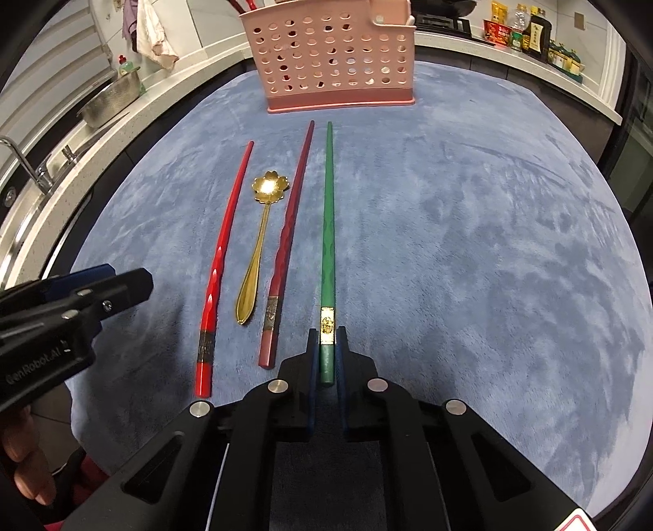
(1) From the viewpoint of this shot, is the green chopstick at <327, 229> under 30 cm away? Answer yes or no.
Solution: yes
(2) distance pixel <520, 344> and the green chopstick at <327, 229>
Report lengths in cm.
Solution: roughly 13.8 cm
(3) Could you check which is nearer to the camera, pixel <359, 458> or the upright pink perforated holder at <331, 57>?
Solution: pixel <359, 458>
